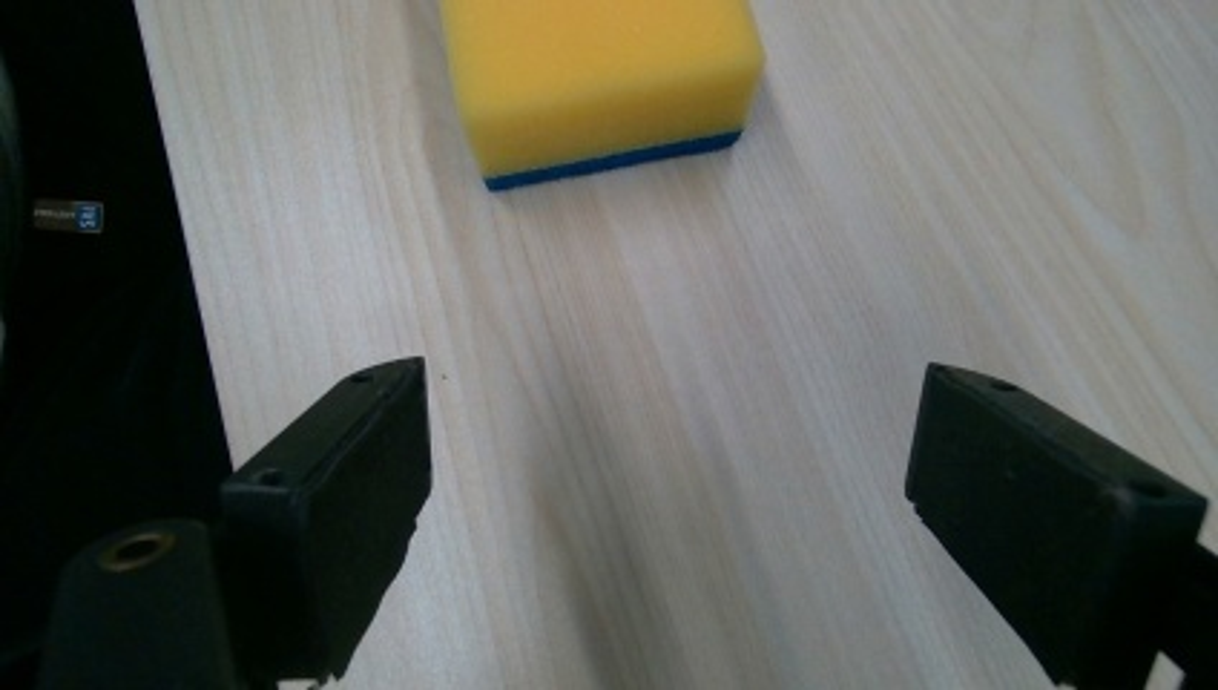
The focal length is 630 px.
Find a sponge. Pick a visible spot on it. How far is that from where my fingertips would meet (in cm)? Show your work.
Where the fingertips would meet: at (656, 392), depth ≈ 11.2 cm
Sponge: at (601, 84), depth ≈ 13.5 cm
Ahead = object depth − fingertip depth = 13.5 − 11.2 = 2.3 cm
Right of the fingertips ≈ -1.0 cm
Down from the fingertips ≈ -6.5 cm
Distance = √(ahead² + right² + down²) = √(2.3² + (-1.0)² + (-6.5)²) = 7.0 cm
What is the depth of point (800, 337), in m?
0.158
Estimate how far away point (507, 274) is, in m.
0.161
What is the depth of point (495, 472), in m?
0.151
